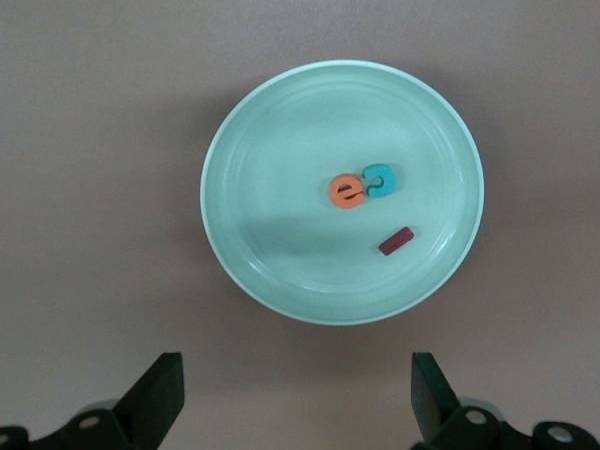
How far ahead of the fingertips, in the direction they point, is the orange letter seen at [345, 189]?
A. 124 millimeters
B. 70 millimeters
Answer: A. 124 millimeters
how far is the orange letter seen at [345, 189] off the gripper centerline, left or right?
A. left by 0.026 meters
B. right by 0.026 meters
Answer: B. right by 0.026 meters
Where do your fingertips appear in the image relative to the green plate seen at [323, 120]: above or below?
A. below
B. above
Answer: A. below
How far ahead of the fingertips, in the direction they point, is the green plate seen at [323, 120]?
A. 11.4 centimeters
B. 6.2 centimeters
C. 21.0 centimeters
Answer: A. 11.4 centimeters
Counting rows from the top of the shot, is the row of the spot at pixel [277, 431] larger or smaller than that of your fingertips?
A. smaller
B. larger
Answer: B. larger
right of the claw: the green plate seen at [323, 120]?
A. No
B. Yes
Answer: B. Yes
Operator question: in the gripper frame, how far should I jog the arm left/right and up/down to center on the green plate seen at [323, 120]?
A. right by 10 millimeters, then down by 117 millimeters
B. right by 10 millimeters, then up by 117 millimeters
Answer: B. right by 10 millimeters, then up by 117 millimeters
